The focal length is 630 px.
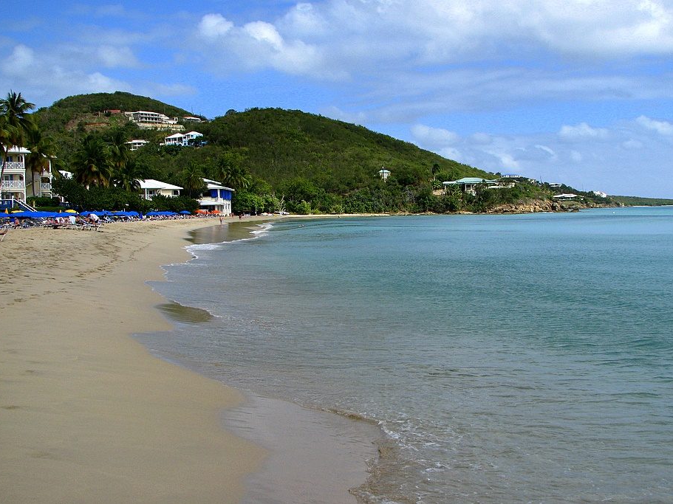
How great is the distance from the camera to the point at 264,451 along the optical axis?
5.76 meters

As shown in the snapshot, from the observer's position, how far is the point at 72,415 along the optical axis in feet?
19.3

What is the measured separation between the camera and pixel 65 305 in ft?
39.1

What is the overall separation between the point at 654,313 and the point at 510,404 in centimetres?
866

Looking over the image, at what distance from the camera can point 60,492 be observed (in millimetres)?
4264

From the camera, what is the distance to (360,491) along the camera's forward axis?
508 centimetres

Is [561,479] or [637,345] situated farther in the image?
[637,345]

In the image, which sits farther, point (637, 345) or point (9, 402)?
point (637, 345)

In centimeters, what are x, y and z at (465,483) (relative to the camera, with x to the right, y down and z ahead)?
(110, 199, 536)

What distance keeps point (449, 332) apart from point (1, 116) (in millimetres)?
48578

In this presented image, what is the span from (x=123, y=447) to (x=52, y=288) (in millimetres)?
9602

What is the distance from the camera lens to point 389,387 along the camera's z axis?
326 inches

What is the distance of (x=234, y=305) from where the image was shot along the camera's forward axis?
1480 cm

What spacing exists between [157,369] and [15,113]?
5354 centimetres

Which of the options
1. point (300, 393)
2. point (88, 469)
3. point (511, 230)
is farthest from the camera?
point (511, 230)

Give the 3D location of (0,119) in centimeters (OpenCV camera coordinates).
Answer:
(-2615, -1035, 4924)

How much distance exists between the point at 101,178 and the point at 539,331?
61.3 metres

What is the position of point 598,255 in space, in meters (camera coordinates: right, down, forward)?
(13.35, 0.19, 31.88)

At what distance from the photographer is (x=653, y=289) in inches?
735

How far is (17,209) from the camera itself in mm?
50320

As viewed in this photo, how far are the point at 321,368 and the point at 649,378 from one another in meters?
4.67

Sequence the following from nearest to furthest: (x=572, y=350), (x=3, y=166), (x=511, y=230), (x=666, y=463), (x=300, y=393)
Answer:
(x=666, y=463) → (x=300, y=393) → (x=572, y=350) → (x=3, y=166) → (x=511, y=230)

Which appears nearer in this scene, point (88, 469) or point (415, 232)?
point (88, 469)
